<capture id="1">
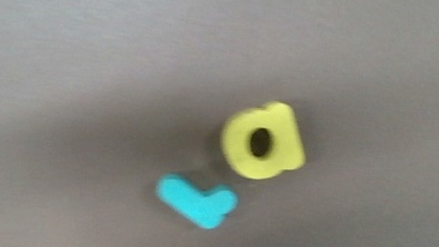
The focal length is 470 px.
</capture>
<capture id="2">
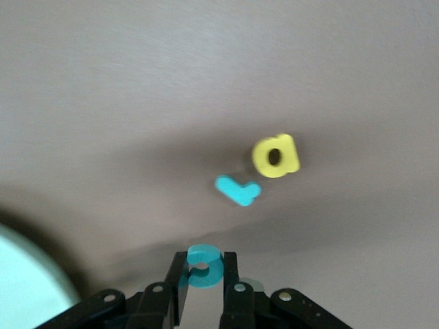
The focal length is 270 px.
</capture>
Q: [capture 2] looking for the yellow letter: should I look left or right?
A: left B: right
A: B
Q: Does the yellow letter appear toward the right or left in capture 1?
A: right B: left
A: A
